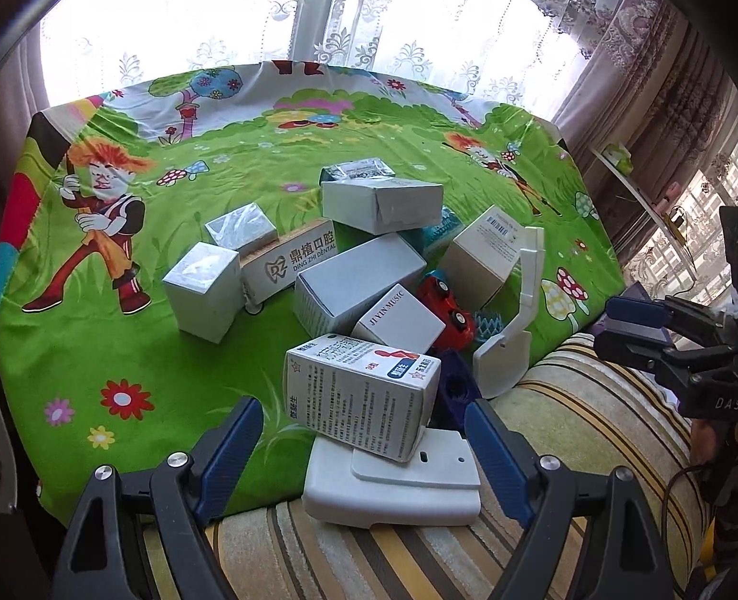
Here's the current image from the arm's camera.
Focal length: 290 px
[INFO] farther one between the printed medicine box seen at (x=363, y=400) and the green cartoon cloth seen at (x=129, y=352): the green cartoon cloth
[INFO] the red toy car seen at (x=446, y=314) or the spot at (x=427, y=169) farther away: the spot at (x=427, y=169)
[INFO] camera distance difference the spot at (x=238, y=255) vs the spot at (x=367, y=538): 6.3cm
